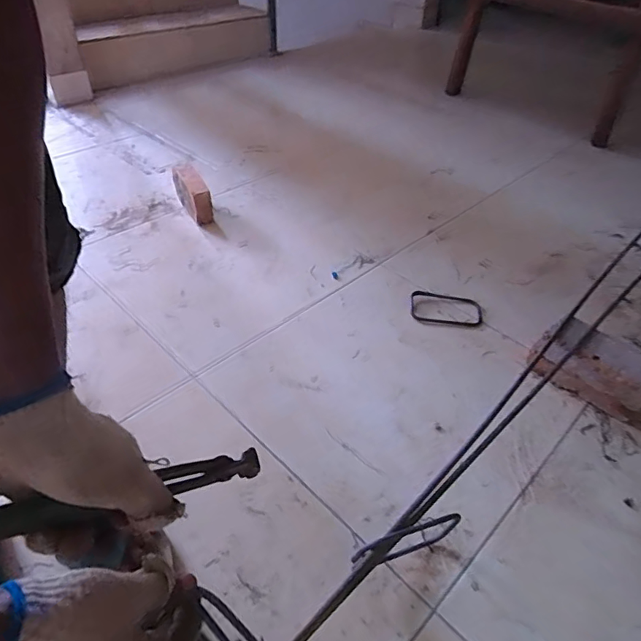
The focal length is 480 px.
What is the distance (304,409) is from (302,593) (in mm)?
278

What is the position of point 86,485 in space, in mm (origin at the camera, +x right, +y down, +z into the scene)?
(-138, 98, 285)

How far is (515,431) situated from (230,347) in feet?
1.67

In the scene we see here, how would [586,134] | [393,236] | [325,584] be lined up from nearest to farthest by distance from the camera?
1. [325,584]
2. [393,236]
3. [586,134]

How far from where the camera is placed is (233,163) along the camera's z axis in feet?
4.51

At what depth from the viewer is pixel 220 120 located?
6.004 feet

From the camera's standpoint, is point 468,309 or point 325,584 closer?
point 325,584

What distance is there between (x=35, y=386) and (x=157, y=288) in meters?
0.76

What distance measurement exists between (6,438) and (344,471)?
50.7cm

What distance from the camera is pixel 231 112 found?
1.89 meters

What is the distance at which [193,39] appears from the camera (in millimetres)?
2005

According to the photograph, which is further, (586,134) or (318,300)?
(586,134)

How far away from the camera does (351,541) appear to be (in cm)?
63.0

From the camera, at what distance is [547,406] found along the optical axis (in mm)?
814

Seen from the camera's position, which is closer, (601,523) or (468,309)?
(601,523)

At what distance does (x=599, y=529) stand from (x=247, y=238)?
2.897 ft

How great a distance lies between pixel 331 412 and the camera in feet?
2.56

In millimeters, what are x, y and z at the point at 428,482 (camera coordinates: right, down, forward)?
(157, 237, 703)

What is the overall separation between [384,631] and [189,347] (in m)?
0.55

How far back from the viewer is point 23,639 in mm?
309

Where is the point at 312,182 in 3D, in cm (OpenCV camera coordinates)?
(-2.6, -46.7, 162.6)

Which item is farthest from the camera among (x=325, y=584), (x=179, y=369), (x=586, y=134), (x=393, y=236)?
(x=586, y=134)

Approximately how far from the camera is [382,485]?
68.9 centimetres
